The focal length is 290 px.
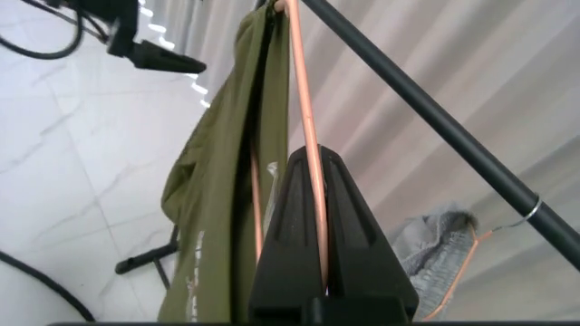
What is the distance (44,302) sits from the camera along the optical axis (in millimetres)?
941

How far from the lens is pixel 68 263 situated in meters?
1.035

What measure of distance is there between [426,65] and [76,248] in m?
1.391

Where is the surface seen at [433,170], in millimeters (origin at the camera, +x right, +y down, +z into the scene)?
(497, 25, 1011)

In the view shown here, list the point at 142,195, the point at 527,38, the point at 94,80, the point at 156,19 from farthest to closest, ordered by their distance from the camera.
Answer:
the point at 156,19 > the point at 94,80 > the point at 142,195 > the point at 527,38

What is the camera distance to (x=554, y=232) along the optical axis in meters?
0.295

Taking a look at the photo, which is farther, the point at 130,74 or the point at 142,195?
the point at 130,74

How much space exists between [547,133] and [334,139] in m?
0.718

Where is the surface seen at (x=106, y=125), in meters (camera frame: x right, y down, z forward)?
(-0.938, -0.195, 1.482)

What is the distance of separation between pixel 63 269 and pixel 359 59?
4.322ft

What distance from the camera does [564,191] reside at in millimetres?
763

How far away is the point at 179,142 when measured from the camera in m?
1.600

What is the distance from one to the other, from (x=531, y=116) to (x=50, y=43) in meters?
2.310

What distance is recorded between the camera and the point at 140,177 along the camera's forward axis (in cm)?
137.7

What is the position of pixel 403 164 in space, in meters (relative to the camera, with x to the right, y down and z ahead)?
(0.423, 0.003, 1.089)

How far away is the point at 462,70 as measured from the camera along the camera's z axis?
0.862 meters

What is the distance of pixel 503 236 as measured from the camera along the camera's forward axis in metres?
0.887

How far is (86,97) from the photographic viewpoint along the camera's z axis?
5.057 ft

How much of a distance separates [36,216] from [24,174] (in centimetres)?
21.2

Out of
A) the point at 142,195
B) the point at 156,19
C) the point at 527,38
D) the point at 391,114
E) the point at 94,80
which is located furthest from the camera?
the point at 156,19

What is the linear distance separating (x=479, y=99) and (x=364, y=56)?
2.062 ft

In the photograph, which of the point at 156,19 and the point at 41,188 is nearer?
the point at 41,188

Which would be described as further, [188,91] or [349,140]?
[188,91]
